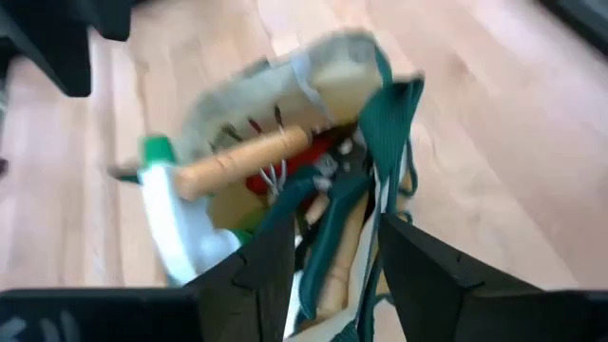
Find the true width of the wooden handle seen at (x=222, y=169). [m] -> Around 0.016 m, I'd say.
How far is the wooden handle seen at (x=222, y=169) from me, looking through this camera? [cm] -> About 15.4 cm from the camera.
